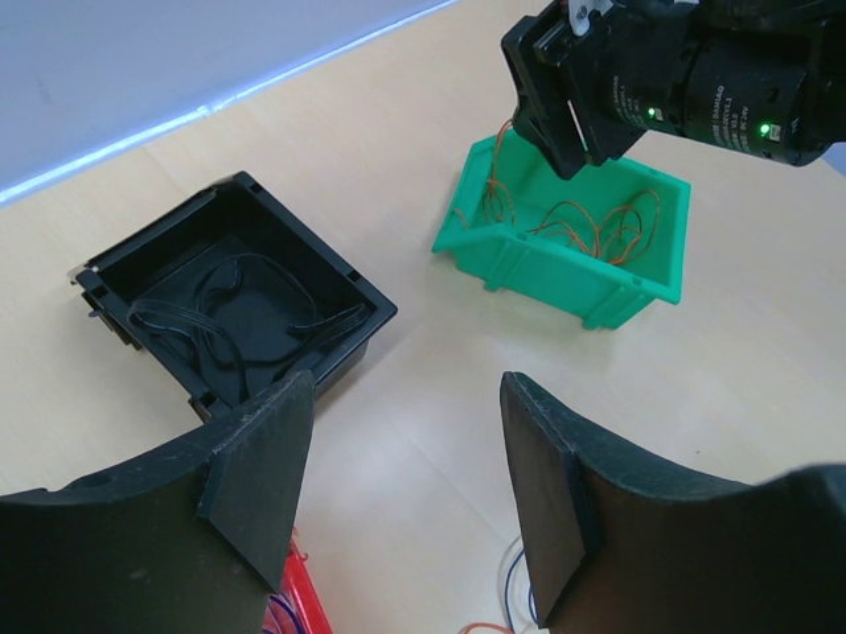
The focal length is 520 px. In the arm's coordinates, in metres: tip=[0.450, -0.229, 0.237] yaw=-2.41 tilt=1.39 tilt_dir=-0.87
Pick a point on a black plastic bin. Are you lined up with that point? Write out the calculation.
Black plastic bin: pixel (238, 311)
Where the gripper would land if it went straight down: (359, 505)
Error right in the image: about -0.096 m
Error up in the image: about 0.132 m
Image right, in the arm's axes = (cos(yaw), sin(yaw)) = (cos(-2.41), sin(-2.41)) = (-0.744, -0.668)
Image up, in the arm's axes = (-sin(yaw), cos(yaw)) = (0.668, -0.744)
Move = error right * image right + error up * image up = -0.096 * (-0.744, -0.668) + 0.132 * (0.668, -0.744) = (0.160, -0.034) m
Target = tip + move = (0.450, -0.229) + (0.160, -0.034) = (0.610, -0.263) m
Distance to move = sqrt(0.160^2 + (-0.034)^2) = 0.164 m
Lined up (within 0.02 m)? 0.164 >= 0.02, so no
